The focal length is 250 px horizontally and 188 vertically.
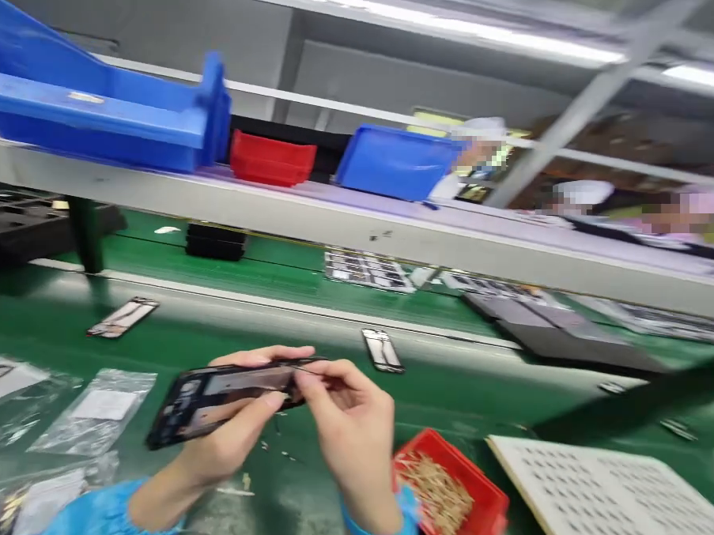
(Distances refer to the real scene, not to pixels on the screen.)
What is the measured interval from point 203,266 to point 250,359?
0.76 m

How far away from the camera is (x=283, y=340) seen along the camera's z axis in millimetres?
614

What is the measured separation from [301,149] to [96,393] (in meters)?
0.60

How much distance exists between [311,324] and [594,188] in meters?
1.68

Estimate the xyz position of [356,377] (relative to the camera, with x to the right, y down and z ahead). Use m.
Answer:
(-0.002, 0.144, 0.252)

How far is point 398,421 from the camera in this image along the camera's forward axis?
512 millimetres

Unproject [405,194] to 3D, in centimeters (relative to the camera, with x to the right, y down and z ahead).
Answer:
(9.2, -20.0, 56.4)

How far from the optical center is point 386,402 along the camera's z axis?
0.805ft

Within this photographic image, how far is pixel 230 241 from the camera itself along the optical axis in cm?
81.8

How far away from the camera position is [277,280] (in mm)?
877

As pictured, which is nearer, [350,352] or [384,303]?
[350,352]

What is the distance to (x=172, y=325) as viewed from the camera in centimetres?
51.5

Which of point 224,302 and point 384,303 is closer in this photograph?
point 224,302

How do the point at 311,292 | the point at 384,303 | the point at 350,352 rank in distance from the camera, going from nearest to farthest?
the point at 350,352
the point at 311,292
the point at 384,303

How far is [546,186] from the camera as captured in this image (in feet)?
10.85

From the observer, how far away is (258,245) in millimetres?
980

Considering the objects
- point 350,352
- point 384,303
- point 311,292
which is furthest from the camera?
point 384,303

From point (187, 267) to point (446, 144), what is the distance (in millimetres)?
825

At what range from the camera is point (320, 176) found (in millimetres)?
560

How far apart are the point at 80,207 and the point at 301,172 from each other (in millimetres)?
597

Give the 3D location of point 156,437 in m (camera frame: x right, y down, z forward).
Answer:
(-0.135, 0.158, 0.137)

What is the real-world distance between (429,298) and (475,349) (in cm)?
29.0
